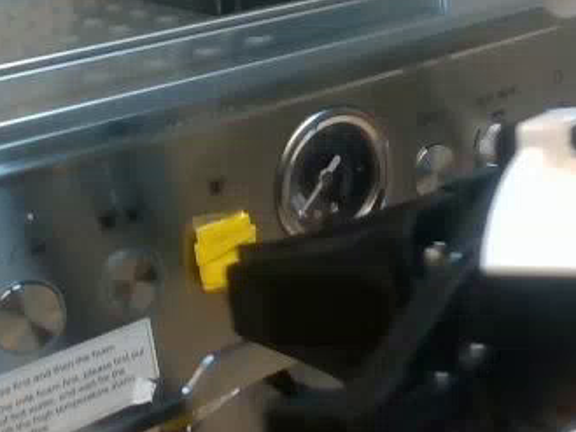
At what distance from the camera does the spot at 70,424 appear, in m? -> 0.290 metres.
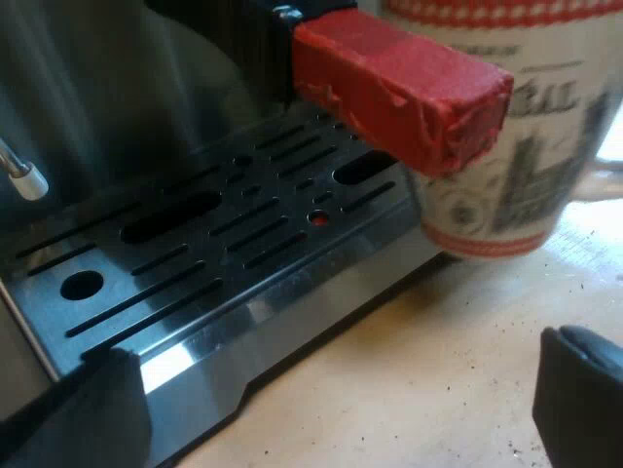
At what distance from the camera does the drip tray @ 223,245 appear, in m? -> 0.275 metres.
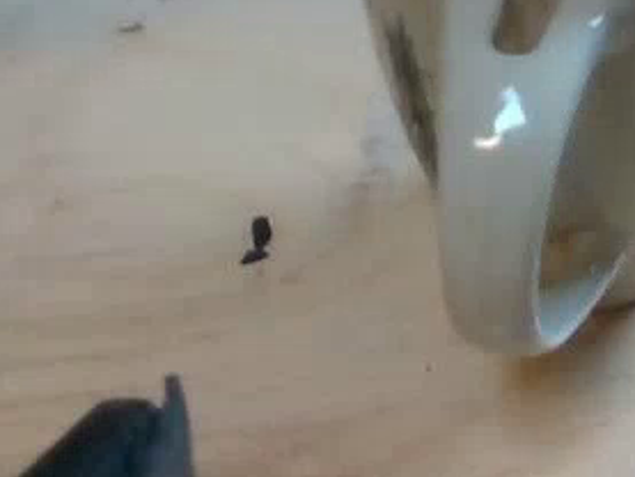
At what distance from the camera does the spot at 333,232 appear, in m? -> 0.284 metres.
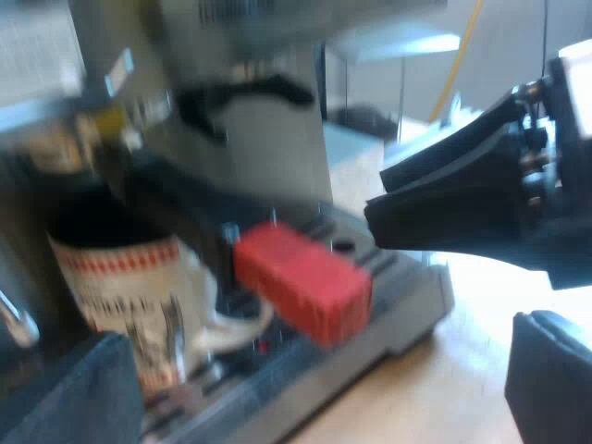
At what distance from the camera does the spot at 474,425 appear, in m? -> 0.348 metres.
